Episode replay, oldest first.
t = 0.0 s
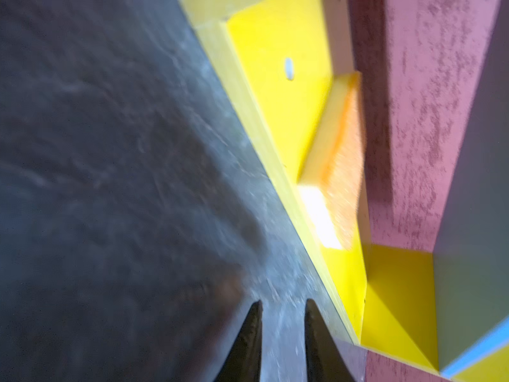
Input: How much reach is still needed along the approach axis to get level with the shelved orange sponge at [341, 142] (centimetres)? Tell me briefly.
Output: The shelved orange sponge at [341, 142]: 7.1 centimeters.
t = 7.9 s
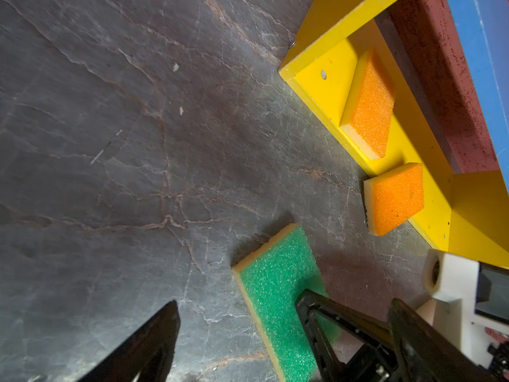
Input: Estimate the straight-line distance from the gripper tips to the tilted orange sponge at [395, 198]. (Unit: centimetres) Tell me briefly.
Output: Close to 25.7 centimeters.
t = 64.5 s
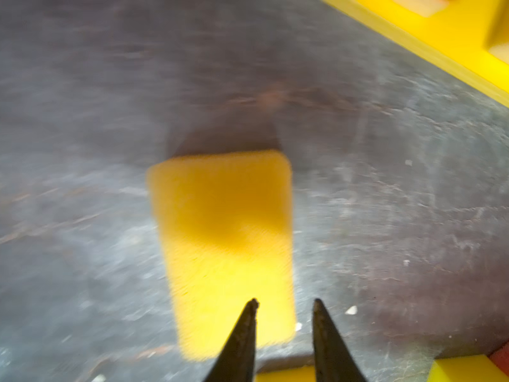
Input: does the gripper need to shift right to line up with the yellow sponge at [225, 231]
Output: No.
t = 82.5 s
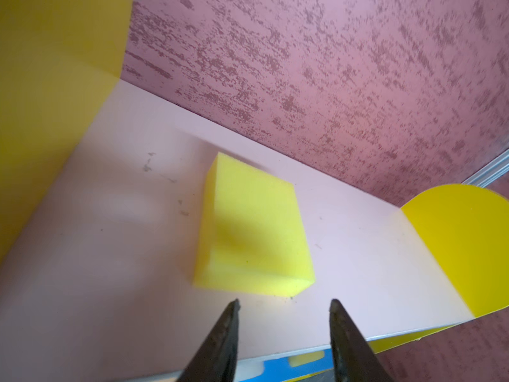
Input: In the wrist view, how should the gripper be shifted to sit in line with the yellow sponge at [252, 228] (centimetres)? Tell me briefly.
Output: Roughly 1.9 centimeters left and 0.8 centimeters up.
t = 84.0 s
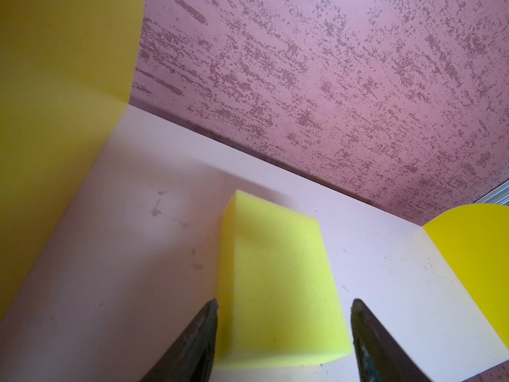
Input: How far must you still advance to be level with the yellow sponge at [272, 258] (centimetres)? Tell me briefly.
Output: Still 3.3 centimeters.
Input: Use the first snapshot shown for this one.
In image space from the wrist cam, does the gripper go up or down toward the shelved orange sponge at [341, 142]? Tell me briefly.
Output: Needs to go up.
